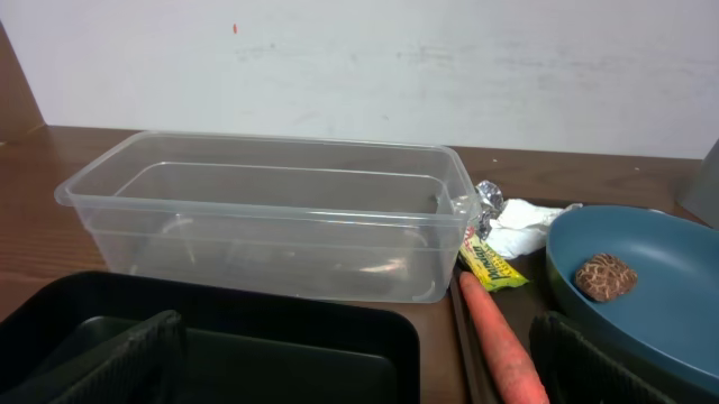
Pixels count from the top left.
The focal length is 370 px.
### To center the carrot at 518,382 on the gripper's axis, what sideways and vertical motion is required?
In the gripper frame, pointing the fingers straight at the carrot at 518,382 calls for a shift of 9.9 centimetres to the right and 13.1 centimetres down.

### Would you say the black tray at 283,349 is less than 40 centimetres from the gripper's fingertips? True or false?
true

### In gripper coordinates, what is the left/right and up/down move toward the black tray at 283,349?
Move 5.8 centimetres to the left and 14.6 centimetres down.

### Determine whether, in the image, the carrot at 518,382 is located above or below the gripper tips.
In the image, the carrot at 518,382 is below the gripper tips.

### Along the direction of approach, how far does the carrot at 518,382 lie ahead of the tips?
8.5 centimetres more.

